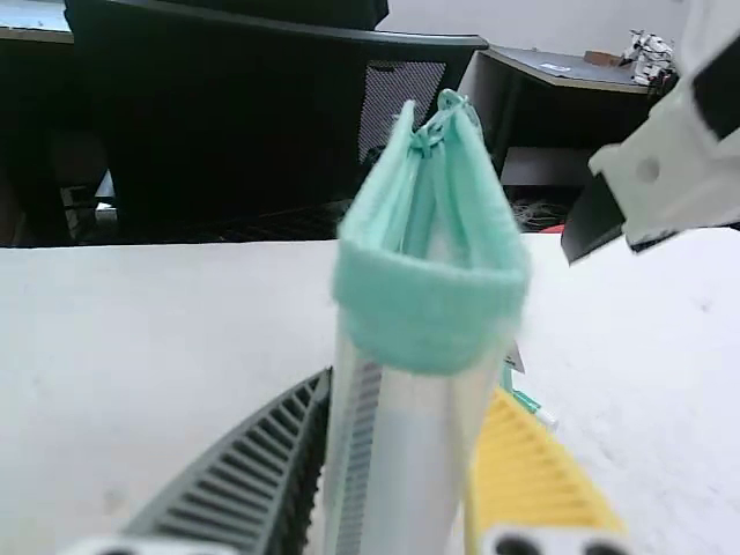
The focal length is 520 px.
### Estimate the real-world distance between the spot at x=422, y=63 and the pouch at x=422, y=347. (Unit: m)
Approximately 0.652 meters.

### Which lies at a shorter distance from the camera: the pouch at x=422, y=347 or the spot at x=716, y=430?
The pouch at x=422, y=347 is in front.

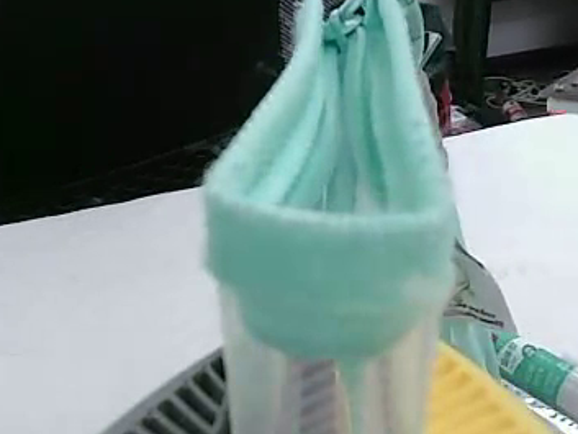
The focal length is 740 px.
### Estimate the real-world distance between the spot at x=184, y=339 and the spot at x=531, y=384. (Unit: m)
Approximately 0.178 meters.

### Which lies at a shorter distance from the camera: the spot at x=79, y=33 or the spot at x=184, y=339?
The spot at x=184, y=339 is in front.

